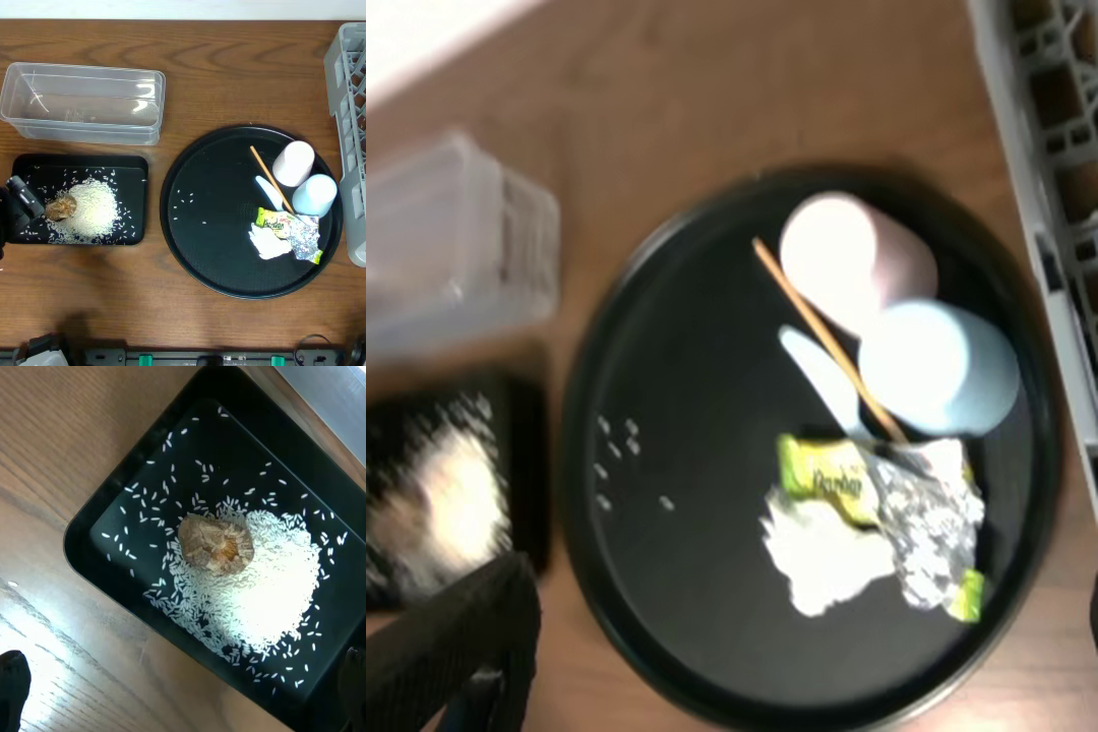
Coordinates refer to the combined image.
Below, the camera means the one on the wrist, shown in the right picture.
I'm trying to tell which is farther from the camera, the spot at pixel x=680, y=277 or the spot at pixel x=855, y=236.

The spot at pixel x=680, y=277.

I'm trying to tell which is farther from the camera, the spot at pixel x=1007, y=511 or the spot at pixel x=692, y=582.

The spot at pixel x=692, y=582.

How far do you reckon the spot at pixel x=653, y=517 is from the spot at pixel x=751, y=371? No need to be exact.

About 130 millimetres.

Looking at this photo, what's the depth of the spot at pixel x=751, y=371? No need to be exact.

About 461 millimetres.

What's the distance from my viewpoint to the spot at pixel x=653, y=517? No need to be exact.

About 489 millimetres.

